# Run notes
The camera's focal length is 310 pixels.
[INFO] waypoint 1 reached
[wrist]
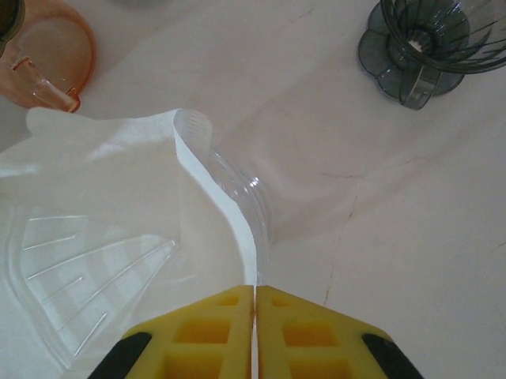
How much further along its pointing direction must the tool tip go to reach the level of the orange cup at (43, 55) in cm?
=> 25.2
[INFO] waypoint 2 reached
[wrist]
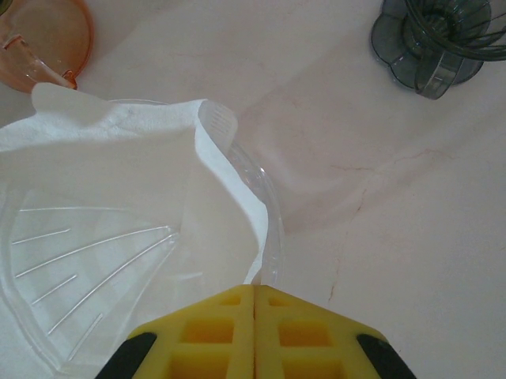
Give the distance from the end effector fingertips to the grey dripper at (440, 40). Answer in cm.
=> 18.7
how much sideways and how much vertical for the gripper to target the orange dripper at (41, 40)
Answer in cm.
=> left 19.6 / up 6.8
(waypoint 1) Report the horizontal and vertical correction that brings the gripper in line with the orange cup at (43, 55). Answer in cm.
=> left 20.4 / up 5.4
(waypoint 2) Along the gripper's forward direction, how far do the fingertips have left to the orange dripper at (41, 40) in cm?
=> 24.0
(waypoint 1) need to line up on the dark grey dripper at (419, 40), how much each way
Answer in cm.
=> right 14.3 / up 6.8
